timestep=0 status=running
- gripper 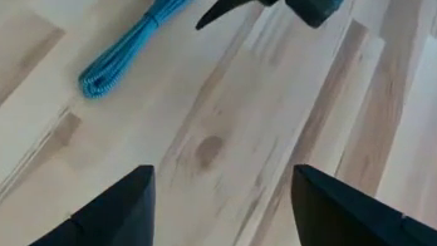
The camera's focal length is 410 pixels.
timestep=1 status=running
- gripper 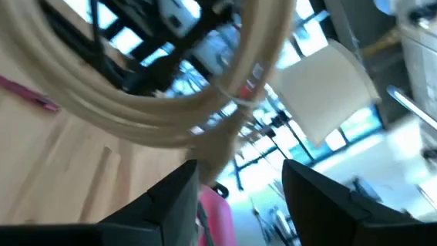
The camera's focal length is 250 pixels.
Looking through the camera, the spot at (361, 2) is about three hundred fifty-six centimetres away.
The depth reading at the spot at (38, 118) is forty-five centimetres.
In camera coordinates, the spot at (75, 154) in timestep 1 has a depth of forty-eight centimetres.
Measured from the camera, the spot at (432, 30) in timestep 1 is three hundred thirty centimetres away.
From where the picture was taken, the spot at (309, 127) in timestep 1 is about sixty-four centimetres away.
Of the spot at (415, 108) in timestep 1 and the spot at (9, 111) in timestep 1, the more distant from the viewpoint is the spot at (415, 108) in timestep 1.
